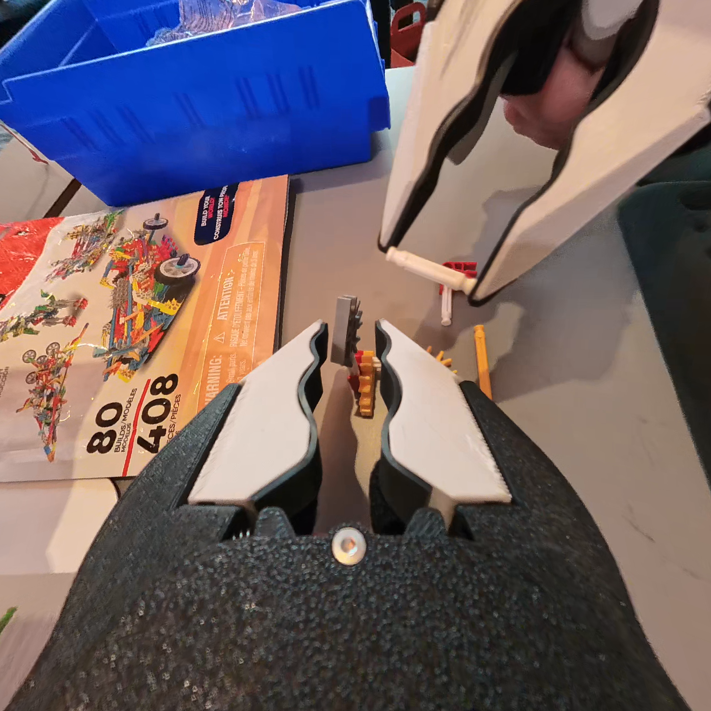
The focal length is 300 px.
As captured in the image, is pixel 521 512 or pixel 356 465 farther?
pixel 356 465

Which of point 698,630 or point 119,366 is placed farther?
point 119,366

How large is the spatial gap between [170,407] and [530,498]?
190mm

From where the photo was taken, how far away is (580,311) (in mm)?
183

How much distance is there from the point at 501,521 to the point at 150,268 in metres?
0.29

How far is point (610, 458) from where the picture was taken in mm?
147

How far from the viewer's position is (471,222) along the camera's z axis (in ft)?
0.74

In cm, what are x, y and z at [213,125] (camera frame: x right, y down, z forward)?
(-11.2, -18.1, 23.5)

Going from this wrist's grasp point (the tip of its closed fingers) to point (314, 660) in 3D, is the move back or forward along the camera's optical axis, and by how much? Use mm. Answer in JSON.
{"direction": "back", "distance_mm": 112}

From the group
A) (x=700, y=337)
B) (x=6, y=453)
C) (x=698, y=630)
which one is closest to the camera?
(x=698, y=630)

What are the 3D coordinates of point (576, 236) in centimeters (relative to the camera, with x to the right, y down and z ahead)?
(15.3, -8.2, 20.7)

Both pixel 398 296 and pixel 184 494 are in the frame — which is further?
pixel 398 296

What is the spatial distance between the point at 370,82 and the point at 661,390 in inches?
10.56

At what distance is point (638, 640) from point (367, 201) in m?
0.27

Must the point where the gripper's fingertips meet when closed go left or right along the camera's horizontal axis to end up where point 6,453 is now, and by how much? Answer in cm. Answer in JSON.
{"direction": "left", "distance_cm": 22.3}

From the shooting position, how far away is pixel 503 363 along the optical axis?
0.578 feet

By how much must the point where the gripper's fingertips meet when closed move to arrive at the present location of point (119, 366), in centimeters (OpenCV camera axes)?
(-16.4, 2.3, 5.5)

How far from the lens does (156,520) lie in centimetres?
5.9

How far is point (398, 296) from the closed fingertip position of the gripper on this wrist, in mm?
67

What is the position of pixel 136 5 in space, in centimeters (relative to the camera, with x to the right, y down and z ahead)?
(-22.5, -35.9, 30.6)

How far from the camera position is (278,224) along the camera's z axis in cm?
23.1

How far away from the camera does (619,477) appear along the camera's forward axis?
144mm

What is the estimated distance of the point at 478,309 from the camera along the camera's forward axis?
194 mm

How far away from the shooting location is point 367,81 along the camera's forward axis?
0.21m

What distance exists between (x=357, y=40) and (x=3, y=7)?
2.64 m

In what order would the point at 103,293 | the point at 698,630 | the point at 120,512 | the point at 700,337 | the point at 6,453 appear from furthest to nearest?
the point at 103,293 > the point at 6,453 > the point at 700,337 > the point at 698,630 > the point at 120,512
